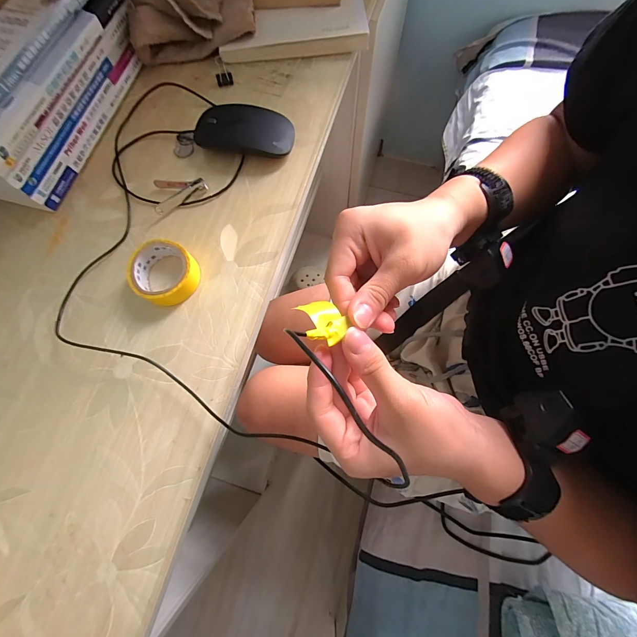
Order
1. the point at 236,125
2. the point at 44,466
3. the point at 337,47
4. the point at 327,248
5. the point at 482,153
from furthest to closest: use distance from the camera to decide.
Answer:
the point at 327,248 > the point at 482,153 > the point at 337,47 > the point at 236,125 > the point at 44,466

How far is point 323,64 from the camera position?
389mm

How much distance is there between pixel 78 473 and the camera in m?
0.26

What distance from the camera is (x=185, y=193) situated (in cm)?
33.2

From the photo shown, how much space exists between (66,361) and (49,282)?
0.09 metres

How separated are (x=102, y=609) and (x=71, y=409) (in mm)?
160

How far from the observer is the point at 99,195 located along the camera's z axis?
1.134ft

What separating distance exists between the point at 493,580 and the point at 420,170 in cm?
128.0

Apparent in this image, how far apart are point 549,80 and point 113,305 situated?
35.38 inches

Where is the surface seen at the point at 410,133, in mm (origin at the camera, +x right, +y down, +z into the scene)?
(347, -691, 1138)

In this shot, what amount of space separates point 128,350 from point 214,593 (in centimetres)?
87.8

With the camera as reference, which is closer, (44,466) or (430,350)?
(44,466)

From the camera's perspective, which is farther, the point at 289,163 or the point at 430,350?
the point at 430,350

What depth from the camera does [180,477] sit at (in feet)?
0.86

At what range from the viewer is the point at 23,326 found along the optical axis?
0.30m

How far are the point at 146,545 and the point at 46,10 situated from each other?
0.47 metres

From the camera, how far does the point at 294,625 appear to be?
0.78 metres

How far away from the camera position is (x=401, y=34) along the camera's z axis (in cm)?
84.9

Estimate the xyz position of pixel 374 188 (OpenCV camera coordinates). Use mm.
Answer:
(223, -515, 1211)

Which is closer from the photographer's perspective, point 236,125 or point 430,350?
point 236,125

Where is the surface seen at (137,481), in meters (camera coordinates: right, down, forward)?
(-0.153, 0.139, 0.261)

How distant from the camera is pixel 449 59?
3.030ft

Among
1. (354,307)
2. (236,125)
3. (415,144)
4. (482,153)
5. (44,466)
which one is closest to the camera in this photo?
(354,307)
